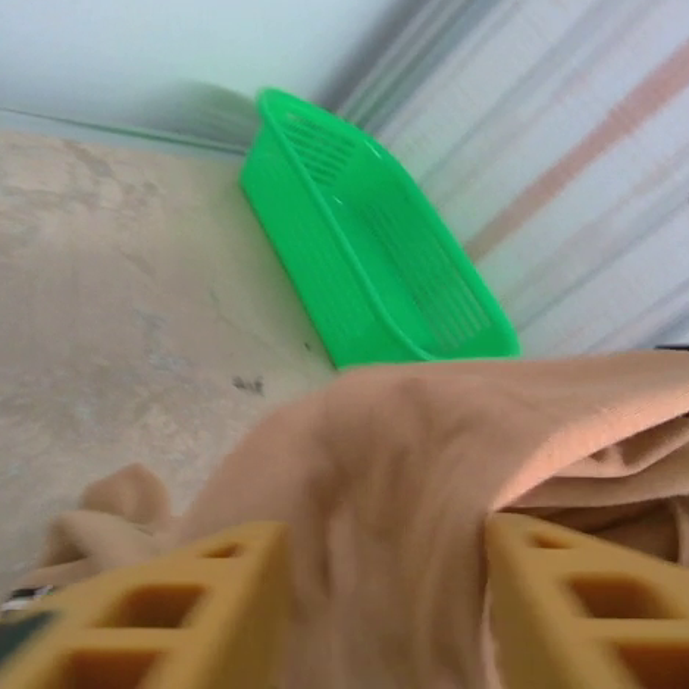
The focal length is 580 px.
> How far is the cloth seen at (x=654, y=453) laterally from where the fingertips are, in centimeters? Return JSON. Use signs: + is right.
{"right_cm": 5.5}
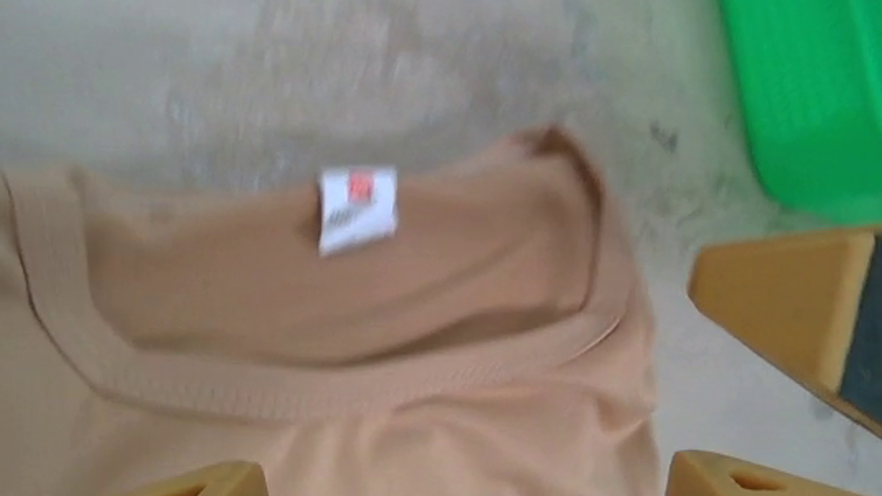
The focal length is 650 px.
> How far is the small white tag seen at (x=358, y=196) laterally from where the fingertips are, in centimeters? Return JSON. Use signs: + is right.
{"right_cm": -3.2}
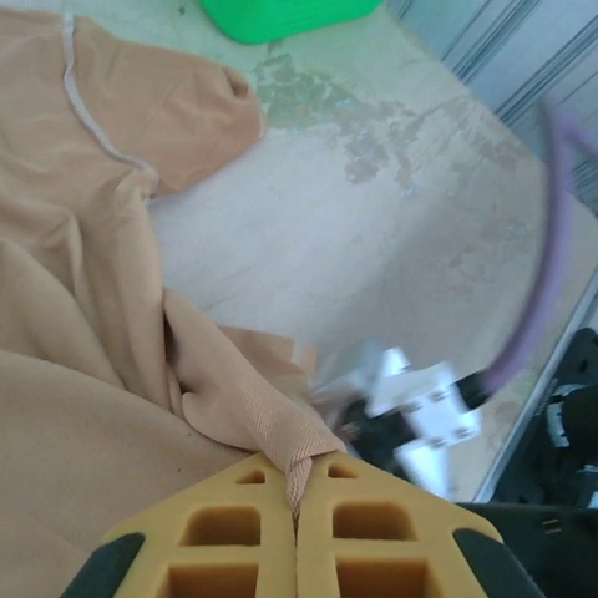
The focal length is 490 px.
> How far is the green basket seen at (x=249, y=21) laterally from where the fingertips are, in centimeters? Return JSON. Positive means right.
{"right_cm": -3.8}
